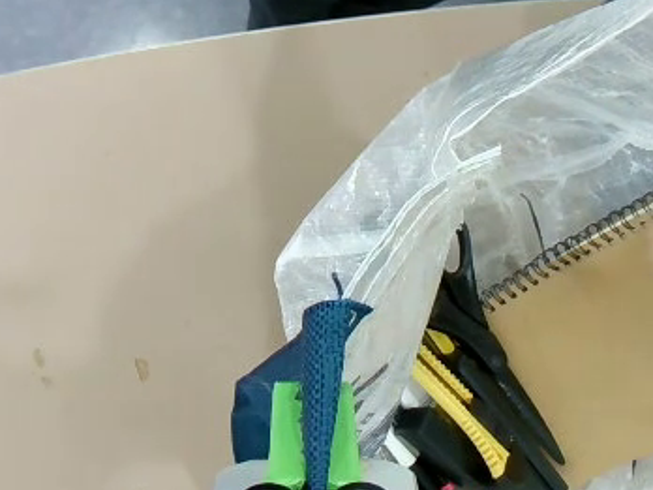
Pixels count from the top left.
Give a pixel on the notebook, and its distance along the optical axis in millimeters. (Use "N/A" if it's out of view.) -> <603, 335>, 338mm
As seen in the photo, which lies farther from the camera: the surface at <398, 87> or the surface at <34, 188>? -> surface at <398, 87>
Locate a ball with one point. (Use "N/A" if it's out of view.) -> N/A
